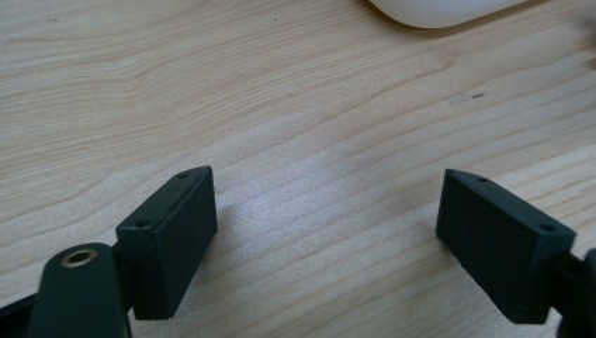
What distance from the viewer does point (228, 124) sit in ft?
0.41

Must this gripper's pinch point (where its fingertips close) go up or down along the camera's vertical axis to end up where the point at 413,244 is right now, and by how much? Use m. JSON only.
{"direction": "down", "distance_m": 0.018}

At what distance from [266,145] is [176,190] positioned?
0.162ft

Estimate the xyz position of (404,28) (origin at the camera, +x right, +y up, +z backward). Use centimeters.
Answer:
(5.4, 7.1, -15.3)

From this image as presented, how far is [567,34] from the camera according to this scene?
0.15 meters

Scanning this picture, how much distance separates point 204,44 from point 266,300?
0.12m

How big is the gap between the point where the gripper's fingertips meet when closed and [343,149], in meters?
0.02

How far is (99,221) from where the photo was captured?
10.5cm

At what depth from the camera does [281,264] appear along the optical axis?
0.10 meters

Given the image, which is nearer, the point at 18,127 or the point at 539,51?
the point at 18,127

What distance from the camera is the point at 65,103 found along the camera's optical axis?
129 millimetres

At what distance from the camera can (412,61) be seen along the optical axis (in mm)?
143

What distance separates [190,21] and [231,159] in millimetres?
85

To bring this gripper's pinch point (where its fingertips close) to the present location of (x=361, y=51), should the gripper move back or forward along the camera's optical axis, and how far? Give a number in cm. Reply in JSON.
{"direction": "forward", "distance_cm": 3.2}

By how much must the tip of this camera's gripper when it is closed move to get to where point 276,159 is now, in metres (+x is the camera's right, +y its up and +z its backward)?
(-0.018, 0.011, -0.004)

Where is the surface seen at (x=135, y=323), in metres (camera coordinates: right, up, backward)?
(-0.044, -0.041, -0.082)

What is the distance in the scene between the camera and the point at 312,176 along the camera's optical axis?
0.375 feet

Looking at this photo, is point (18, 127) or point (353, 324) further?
point (18, 127)

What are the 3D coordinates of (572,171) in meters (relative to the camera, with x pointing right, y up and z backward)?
(0.104, -0.001, -0.115)

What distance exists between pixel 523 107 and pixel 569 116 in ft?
0.06

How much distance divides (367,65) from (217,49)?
7.1cm

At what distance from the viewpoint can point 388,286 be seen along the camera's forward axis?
0.10 meters

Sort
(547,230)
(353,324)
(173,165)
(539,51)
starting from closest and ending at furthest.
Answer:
(547,230), (353,324), (173,165), (539,51)

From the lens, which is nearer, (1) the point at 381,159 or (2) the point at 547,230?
(2) the point at 547,230

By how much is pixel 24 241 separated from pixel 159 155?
5.1cm

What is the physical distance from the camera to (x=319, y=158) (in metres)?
0.12

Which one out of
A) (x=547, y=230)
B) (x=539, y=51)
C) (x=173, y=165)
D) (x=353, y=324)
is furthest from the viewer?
(x=539, y=51)
